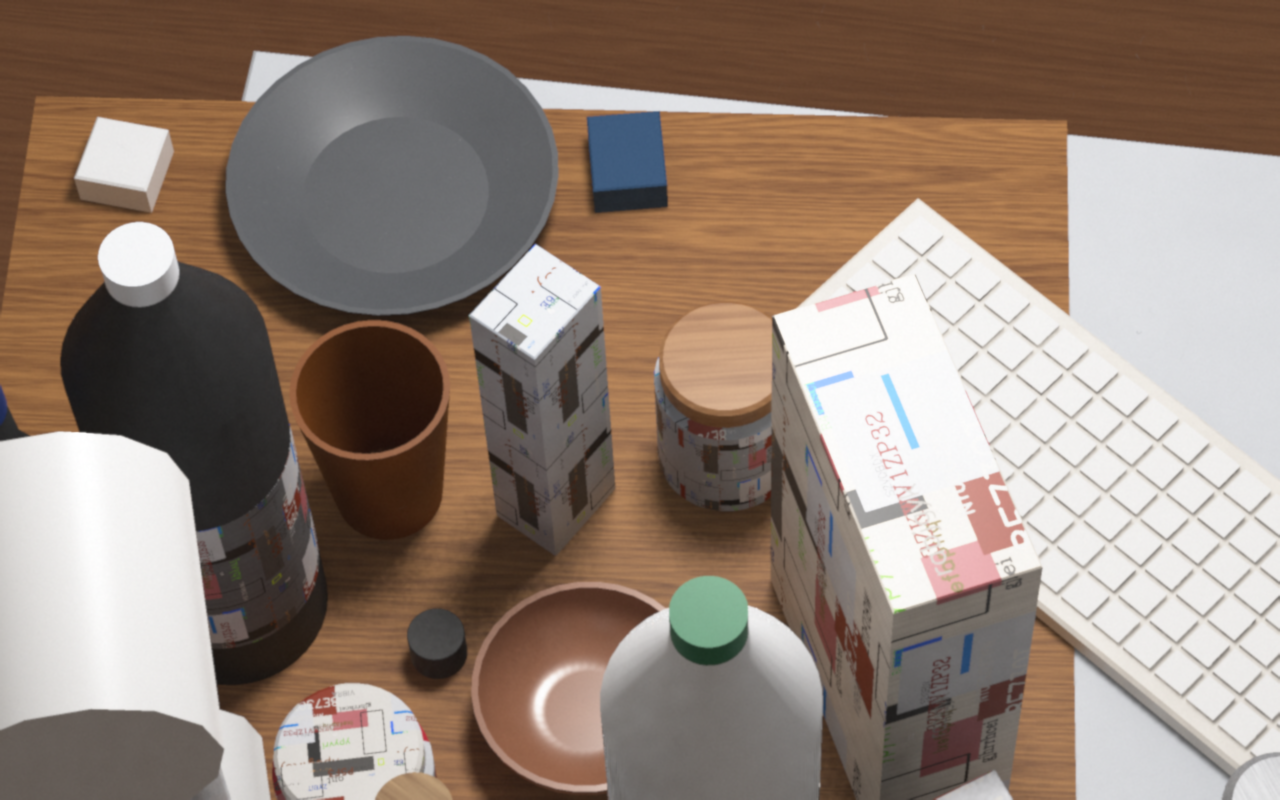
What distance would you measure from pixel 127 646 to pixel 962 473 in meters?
0.389

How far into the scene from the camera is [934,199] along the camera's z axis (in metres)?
1.783

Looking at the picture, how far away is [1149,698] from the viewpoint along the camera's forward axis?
5.346 feet

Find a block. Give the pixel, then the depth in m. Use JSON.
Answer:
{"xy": [627, 162], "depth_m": 1.773}

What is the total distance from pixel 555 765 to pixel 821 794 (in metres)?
0.123

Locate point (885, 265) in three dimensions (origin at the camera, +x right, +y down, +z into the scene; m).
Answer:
(0.121, -0.066, 1.744)

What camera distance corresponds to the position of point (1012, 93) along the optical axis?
2.556m

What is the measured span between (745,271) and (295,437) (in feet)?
0.785

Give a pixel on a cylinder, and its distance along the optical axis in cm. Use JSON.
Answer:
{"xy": [437, 643], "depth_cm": 164.4}

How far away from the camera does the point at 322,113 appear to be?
1.807 metres

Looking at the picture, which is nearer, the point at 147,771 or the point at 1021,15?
the point at 147,771

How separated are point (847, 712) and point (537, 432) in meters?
0.187

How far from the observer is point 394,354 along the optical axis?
1.654 metres

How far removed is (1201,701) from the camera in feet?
5.322

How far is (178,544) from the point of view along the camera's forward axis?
4.043 ft

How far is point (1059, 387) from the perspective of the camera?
5.599 ft

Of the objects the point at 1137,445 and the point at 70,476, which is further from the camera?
the point at 1137,445

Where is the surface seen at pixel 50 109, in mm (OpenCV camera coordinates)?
(-305, -150, 1826)

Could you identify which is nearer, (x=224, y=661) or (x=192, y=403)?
(x=192, y=403)
